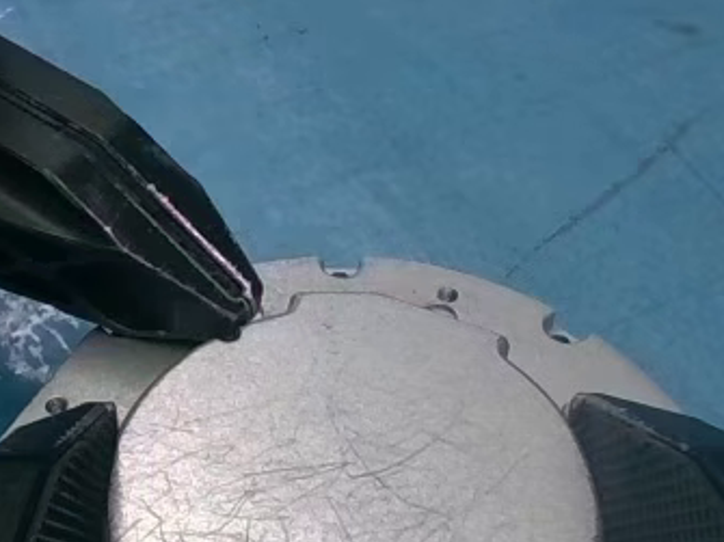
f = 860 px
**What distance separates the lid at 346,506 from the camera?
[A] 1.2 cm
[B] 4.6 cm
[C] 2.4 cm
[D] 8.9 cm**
[D]

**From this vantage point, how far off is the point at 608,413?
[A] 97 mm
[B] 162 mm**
[A]

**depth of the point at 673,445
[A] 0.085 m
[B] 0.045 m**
[A]

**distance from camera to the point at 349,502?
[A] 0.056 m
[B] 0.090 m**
[B]

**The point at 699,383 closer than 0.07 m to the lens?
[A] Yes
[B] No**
[B]

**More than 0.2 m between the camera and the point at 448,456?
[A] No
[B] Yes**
[A]

